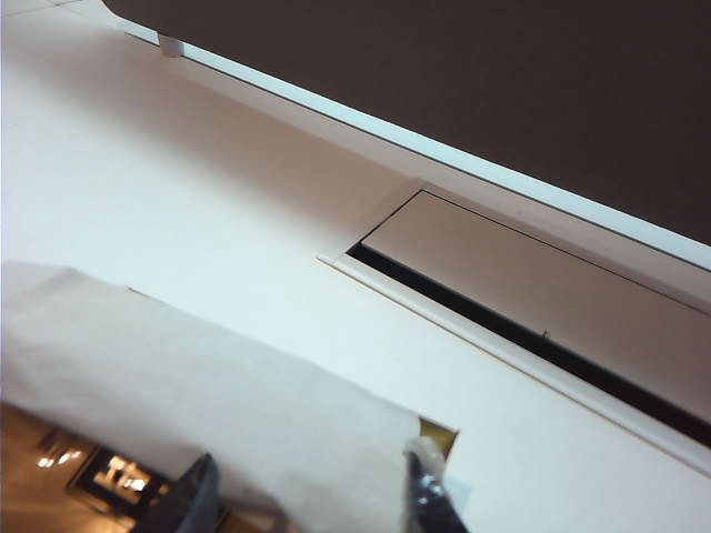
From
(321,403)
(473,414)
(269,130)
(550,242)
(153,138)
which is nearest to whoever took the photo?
(321,403)

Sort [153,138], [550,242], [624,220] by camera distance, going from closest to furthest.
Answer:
[550,242], [624,220], [153,138]

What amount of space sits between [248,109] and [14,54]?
247 millimetres

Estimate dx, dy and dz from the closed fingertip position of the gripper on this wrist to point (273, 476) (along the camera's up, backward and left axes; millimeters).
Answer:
(-12, -21, 11)

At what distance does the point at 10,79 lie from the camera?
0.444 m

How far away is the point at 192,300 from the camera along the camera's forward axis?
27.0 centimetres

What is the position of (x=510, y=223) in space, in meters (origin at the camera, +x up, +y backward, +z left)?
(0.028, -0.346, -0.102)

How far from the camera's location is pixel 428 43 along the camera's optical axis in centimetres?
34.1

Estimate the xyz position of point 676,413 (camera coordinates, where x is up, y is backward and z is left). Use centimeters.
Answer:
(-7.1, -24.3, -15.1)

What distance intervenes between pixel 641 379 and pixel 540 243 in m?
0.107

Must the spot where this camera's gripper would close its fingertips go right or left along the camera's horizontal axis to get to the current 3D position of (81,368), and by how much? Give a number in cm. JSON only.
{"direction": "left", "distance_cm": 6.2}

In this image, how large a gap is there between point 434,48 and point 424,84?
0.026 meters

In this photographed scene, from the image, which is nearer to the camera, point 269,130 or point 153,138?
point 153,138

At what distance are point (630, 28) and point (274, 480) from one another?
28.5 cm

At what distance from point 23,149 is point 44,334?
29.9 centimetres

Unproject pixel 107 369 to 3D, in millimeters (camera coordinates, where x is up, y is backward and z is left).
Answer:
(-27, -129, 65)

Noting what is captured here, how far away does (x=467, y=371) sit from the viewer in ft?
0.825

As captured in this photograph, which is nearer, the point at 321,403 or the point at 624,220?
the point at 321,403

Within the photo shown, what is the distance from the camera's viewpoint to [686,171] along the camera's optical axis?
29.2 cm

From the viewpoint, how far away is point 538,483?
8.34 inches

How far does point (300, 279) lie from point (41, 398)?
16.9 centimetres

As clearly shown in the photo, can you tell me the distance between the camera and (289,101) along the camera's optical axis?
17.99 inches

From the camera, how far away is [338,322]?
0.267m

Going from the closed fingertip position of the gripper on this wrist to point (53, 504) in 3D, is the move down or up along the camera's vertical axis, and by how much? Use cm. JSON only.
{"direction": "down", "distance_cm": 2.4}

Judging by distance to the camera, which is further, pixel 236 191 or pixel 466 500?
pixel 236 191

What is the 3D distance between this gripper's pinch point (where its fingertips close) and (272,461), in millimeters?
28

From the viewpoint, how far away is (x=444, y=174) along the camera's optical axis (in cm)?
38.6
